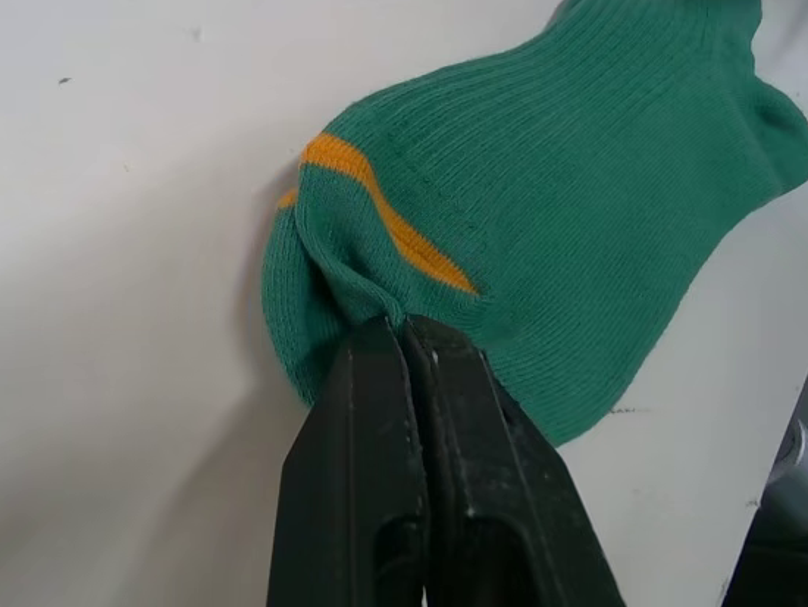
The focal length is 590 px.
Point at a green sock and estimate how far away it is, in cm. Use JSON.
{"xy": [536, 196], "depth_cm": 13.2}
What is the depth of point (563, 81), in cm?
14.9
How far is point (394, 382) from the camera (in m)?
0.072
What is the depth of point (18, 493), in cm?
8.4
